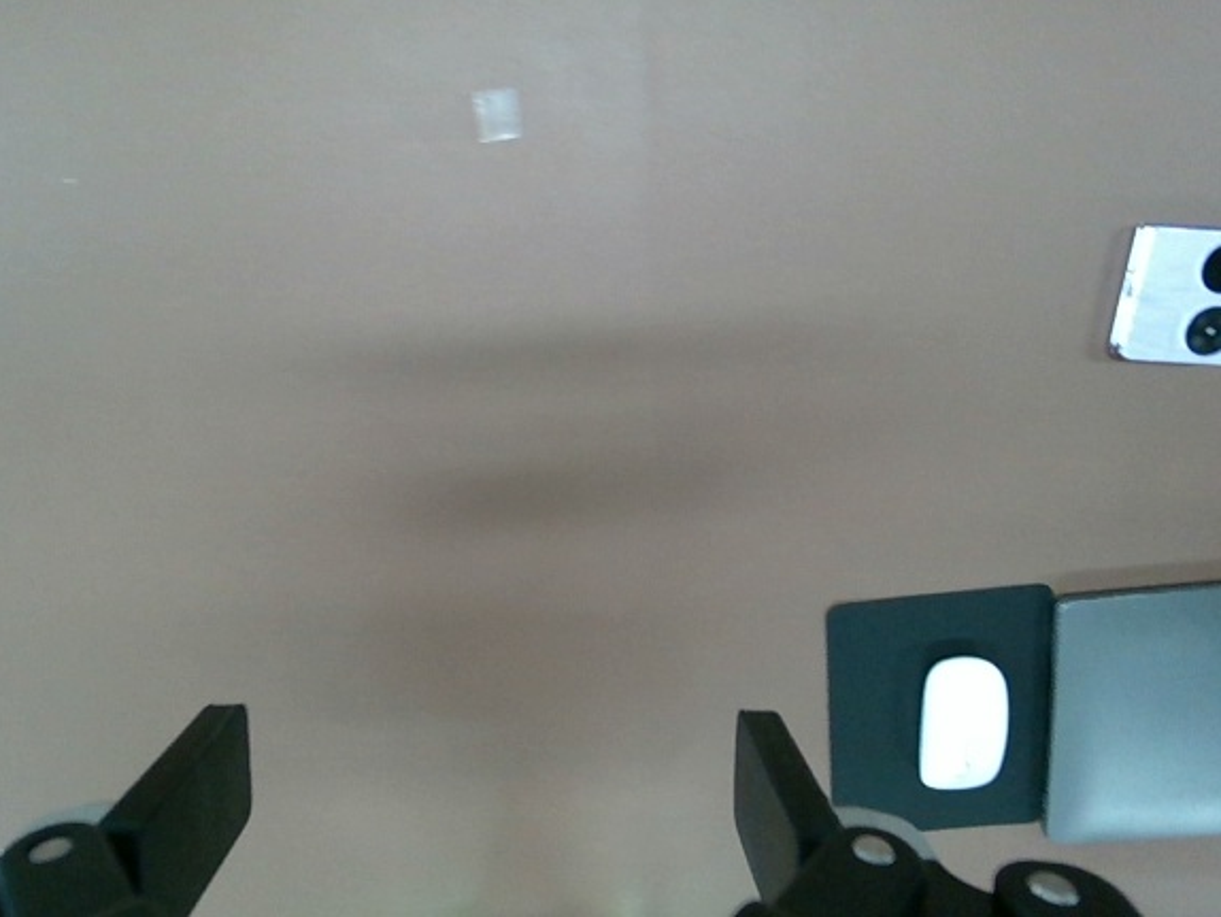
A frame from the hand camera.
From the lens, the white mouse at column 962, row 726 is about 59.7 centimetres away.
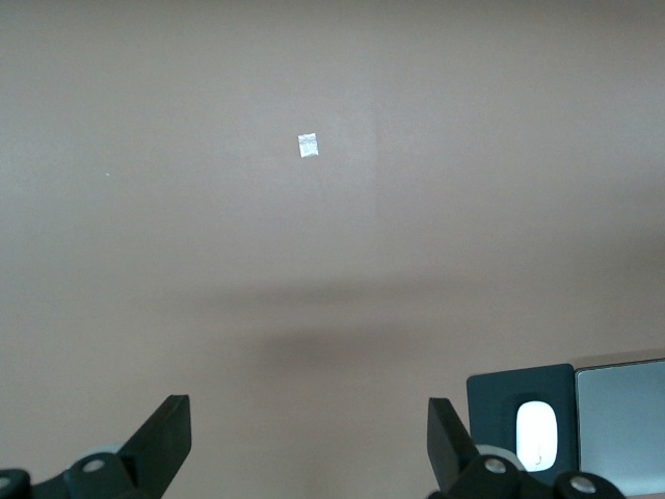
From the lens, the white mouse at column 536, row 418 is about 58.9 centimetres away.
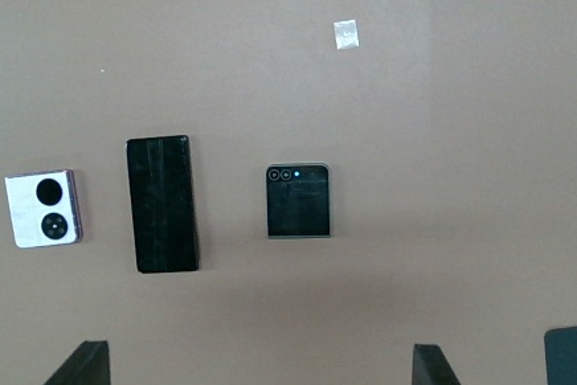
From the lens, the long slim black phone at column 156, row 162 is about 58.6 centimetres away.
